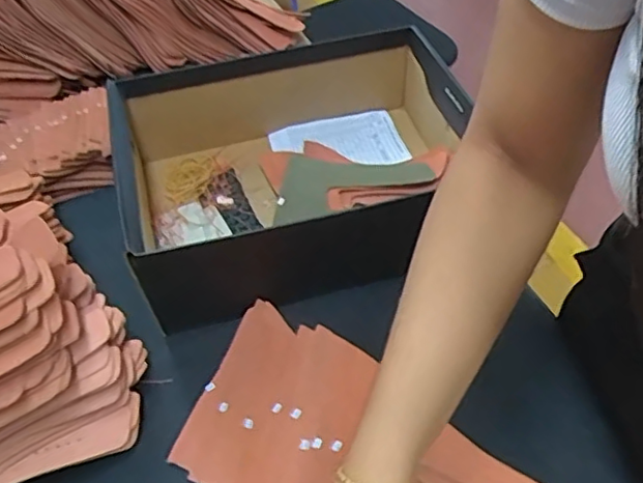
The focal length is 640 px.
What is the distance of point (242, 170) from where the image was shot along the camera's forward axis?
701mm

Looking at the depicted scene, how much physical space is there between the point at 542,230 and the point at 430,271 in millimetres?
75

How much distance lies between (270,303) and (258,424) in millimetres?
114

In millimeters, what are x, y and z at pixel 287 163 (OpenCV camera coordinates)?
(-36, -84, 681)

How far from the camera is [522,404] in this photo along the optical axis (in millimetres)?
514

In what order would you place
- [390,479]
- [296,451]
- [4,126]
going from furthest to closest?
[4,126] > [296,451] > [390,479]

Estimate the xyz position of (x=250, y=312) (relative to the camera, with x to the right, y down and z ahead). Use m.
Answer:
(-0.064, 0.063, 0.577)

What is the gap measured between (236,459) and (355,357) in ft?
0.409

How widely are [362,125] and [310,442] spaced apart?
15.42 inches

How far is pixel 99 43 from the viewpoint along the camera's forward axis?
0.827 m

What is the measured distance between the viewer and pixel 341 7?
4.479 feet

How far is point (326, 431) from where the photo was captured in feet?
1.630

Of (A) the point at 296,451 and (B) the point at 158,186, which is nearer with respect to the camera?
(A) the point at 296,451

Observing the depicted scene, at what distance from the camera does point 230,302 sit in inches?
22.29

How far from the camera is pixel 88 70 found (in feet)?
2.738

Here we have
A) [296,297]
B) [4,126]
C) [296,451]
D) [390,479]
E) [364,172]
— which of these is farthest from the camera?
[4,126]

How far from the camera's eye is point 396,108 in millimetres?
772

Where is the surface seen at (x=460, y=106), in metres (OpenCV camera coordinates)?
(0.135, -0.131, 0.610)

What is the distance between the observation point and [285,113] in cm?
73.8

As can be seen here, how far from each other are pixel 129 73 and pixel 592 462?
0.713 metres

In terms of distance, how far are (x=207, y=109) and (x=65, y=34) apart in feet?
0.852

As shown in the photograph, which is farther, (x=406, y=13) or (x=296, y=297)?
(x=406, y=13)

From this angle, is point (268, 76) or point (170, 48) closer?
point (268, 76)
